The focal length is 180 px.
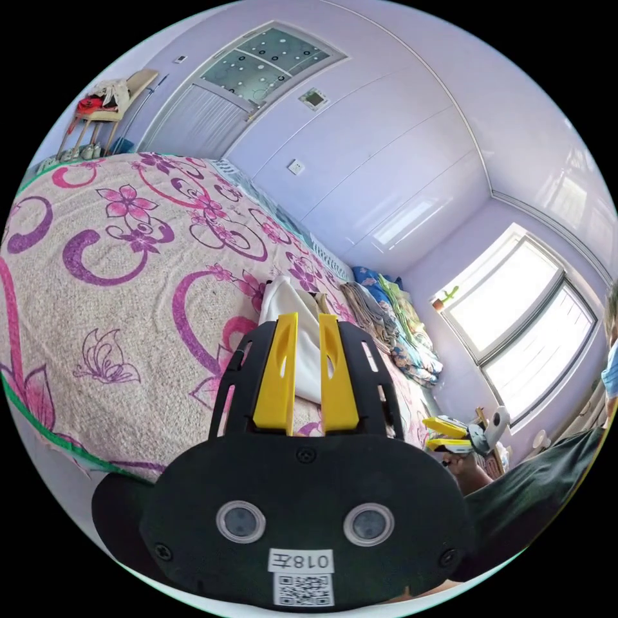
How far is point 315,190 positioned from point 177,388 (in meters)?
1.611

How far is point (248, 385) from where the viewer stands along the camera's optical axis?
73 mm

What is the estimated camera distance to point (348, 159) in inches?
44.98

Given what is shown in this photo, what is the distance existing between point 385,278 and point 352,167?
1.127 meters

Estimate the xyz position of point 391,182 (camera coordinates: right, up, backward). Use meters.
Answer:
(0.724, 1.179, -1.275)

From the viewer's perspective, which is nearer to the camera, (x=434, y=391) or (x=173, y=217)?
(x=173, y=217)

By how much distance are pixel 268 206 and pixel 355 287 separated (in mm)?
761

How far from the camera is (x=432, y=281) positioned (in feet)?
5.440

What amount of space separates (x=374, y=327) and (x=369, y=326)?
3.7cm

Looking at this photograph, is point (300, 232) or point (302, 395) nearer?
point (302, 395)

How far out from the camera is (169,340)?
0.546ft

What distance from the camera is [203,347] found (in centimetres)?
20.0

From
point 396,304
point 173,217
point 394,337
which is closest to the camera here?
point 173,217

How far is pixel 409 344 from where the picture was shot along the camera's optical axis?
1039mm

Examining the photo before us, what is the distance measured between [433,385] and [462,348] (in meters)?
0.411

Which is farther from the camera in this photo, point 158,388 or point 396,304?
point 396,304

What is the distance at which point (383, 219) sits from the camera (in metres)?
1.520

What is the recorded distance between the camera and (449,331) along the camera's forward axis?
1.355m

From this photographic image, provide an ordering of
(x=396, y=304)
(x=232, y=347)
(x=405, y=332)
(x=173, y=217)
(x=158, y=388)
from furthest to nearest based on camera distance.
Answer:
(x=396, y=304) > (x=405, y=332) > (x=173, y=217) > (x=232, y=347) > (x=158, y=388)

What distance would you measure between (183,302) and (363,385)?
0.245 meters

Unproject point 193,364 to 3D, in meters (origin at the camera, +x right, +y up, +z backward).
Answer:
(-0.134, -0.057, -0.175)

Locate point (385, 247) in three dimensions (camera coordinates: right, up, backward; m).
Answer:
(0.781, 0.694, -1.723)

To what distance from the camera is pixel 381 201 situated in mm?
1398
